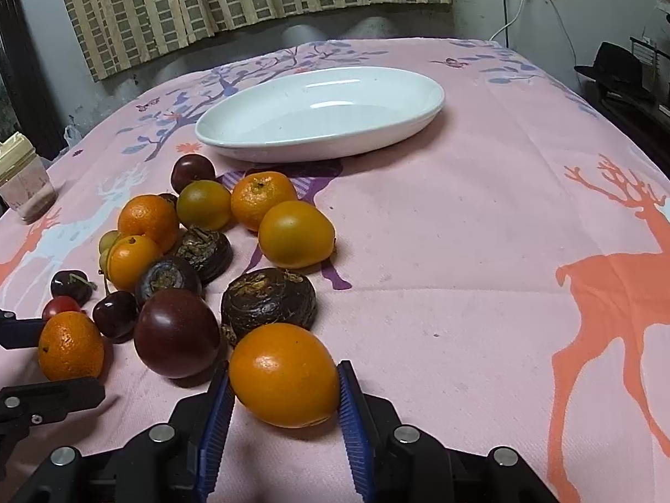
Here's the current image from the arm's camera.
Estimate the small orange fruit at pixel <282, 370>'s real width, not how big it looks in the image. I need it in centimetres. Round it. 3 centimetres.
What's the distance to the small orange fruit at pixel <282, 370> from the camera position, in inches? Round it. 4 inches.
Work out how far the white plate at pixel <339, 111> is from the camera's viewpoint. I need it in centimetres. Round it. 33 centimetres.
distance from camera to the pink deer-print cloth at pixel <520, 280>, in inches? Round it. 6 inches.
